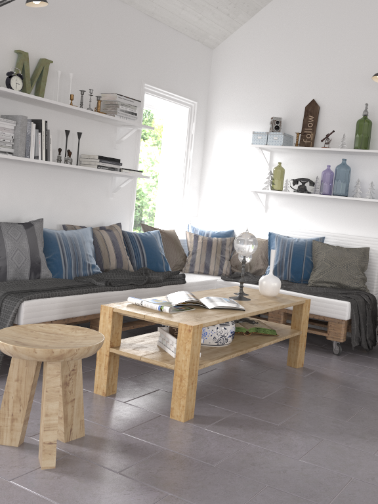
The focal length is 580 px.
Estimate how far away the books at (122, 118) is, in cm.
471.7
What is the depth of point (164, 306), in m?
3.204
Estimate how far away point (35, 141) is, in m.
3.982
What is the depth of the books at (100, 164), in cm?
460.1
